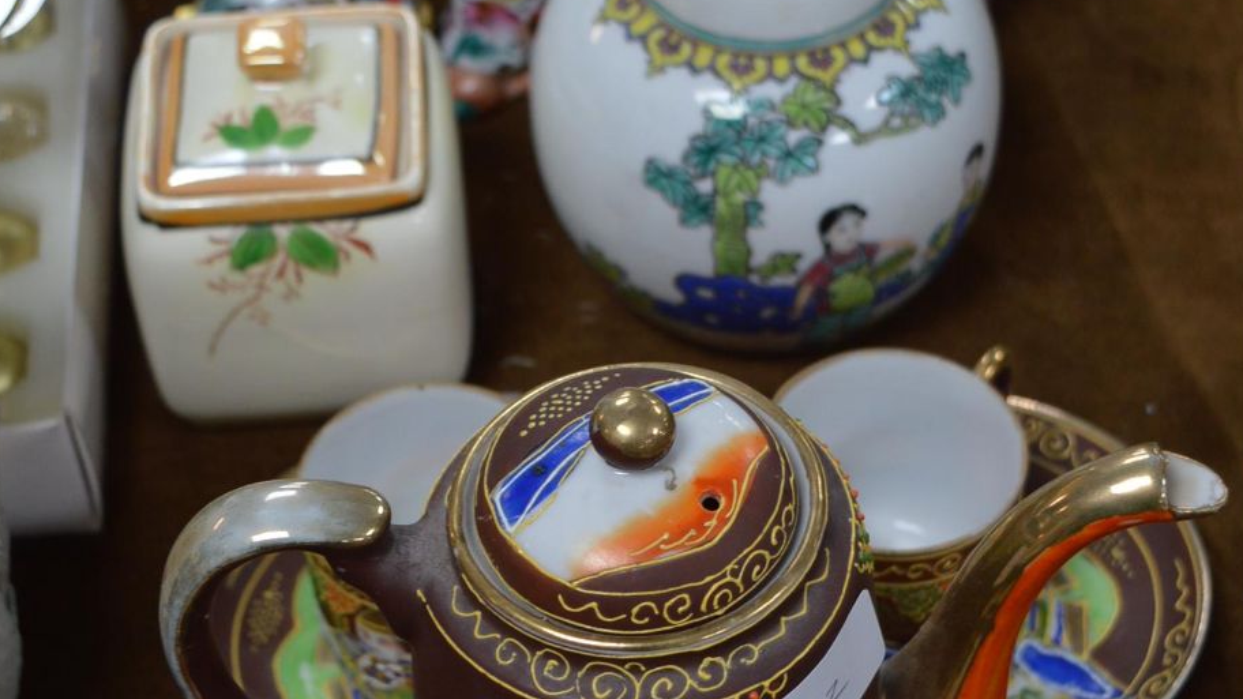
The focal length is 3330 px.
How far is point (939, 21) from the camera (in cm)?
77.1
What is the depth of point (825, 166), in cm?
76.1
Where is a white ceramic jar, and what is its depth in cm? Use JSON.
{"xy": [768, 104], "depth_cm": 75.6}
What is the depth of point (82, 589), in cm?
79.1
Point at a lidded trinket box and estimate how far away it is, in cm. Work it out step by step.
Position in the image: (295, 209)
Edges: (289, 15), (300, 413)
Size in pixels = √((300 - 289)² + (413 - 15)²) = 398 px
Physical size ≈ 9.4 cm
Distance = focal length · physical size / size in pixels = 3330 · 9.4 / 398 = 78.6 cm
